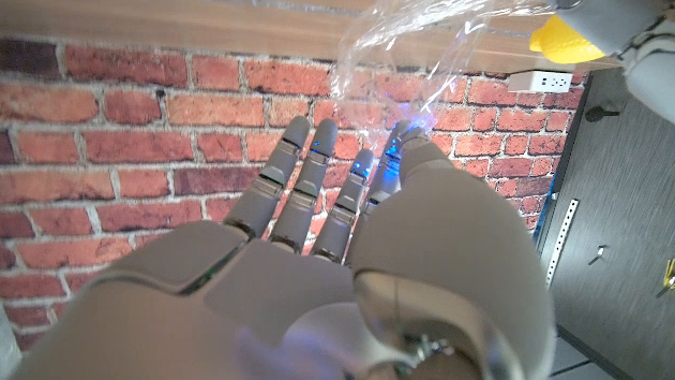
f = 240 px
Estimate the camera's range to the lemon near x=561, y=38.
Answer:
0.250 m
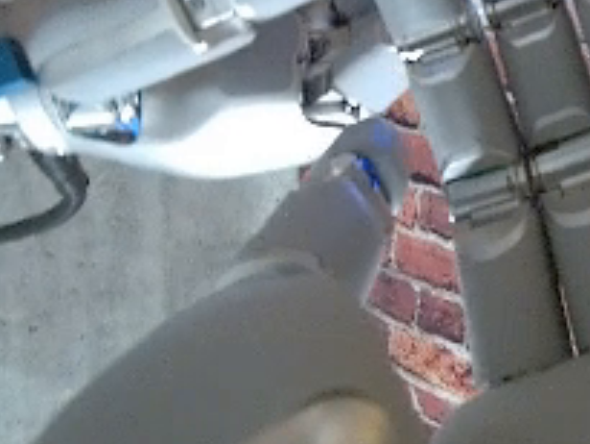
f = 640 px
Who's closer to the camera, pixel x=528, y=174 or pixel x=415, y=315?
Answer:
pixel x=528, y=174
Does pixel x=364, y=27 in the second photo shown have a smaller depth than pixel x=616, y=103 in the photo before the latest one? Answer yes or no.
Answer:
yes
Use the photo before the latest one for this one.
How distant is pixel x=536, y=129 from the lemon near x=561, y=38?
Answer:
0.670 m
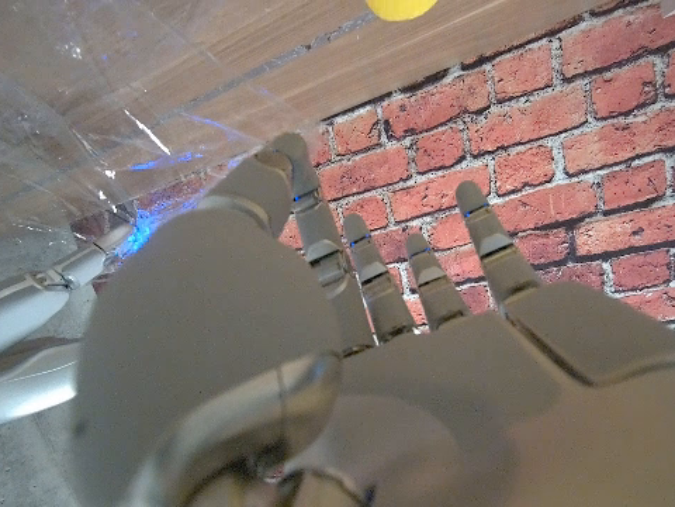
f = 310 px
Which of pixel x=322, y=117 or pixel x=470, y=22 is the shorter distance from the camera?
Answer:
pixel x=470, y=22
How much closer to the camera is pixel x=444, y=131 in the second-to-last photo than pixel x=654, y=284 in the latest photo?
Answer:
0.391 m
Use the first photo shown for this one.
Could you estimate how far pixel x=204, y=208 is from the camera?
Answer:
0.561 m
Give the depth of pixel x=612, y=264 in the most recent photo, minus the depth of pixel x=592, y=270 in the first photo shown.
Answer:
-1.029 m
